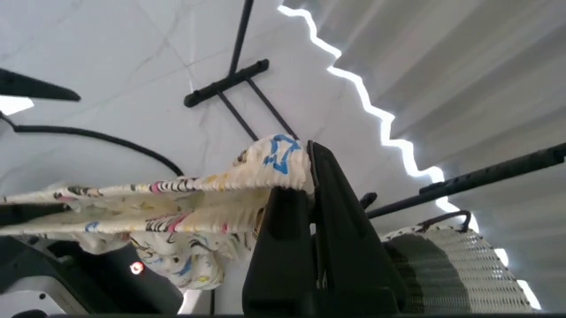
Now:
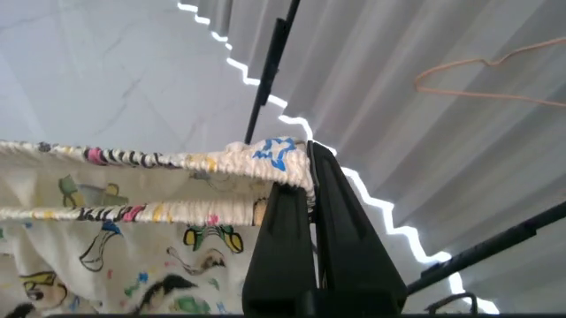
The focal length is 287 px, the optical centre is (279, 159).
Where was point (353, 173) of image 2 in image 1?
[357, 79]
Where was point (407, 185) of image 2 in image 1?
[412, 95]
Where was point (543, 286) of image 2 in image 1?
[524, 200]
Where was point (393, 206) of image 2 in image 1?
[394, 117]
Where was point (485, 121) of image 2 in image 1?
[521, 24]
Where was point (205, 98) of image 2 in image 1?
out of view
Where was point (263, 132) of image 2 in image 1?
[258, 26]
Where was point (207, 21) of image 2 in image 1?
out of view
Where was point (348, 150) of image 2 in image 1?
[352, 53]
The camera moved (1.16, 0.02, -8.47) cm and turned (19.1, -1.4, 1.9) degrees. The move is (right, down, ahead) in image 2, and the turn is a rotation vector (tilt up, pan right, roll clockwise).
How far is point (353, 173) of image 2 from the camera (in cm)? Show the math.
Same point in image 1: (357, 79)
Lens distortion: small
With the camera's turn undone = (357, 79) rotated by (-19.1, 1.4, -1.9) degrees = (361, 174)
Parallax in x = 361 - 353 = 8 px, too small to triangulate
Depth ≈ 153.0 cm
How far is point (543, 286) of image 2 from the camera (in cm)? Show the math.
Same point in image 1: (524, 200)
Lens distortion: too large to triangulate
Depth ≈ 111.9 cm
